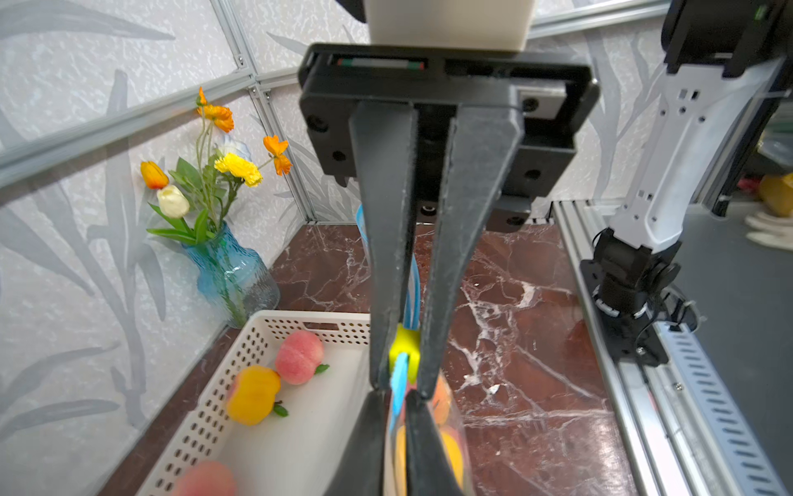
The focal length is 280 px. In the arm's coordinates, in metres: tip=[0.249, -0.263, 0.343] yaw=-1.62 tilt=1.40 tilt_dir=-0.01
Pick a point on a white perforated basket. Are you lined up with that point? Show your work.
White perforated basket: at (282, 455)
Spot straight below the gripper: (395, 403)
Error right in the image ≈ -0.230 m
Error up in the image ≈ 0.103 m, after correcting for the viewing angle (in raw pixels, the point is below the landing spot)
Image right, in the arm's axes = (cos(yaw), sin(yaw)) = (cos(-1.62), sin(-1.62)) = (-0.049, -0.999)
Image up, in the arm's axes = (-sin(yaw), cos(yaw)) = (0.999, -0.049)
Move = error right × image right + error up × image up = -0.230 × (-0.049, -0.999) + 0.103 × (0.999, -0.049) = (0.114, 0.225) m
Goal = tip + move = (0.249, -0.263) + (0.114, 0.225) = (0.363, -0.038) m
Distance to move = √(0.114² + 0.225²) = 0.252 m
Lined up (within 0.02 m)? 0.252 ≥ 0.02, so no
